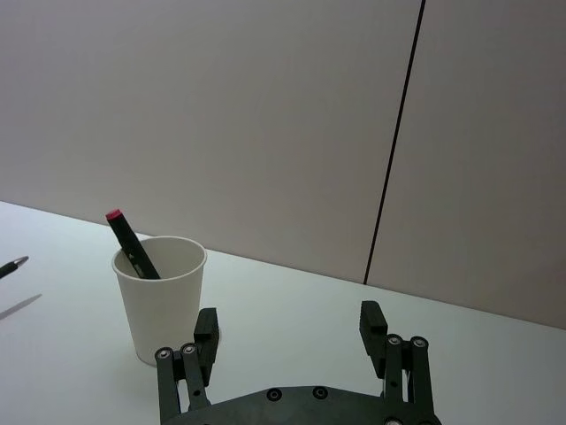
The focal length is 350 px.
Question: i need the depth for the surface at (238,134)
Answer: 19.7 inches or so.

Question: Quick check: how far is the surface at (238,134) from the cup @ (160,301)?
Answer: About 10.8 inches.

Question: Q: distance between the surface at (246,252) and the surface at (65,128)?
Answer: About 14.6 inches.

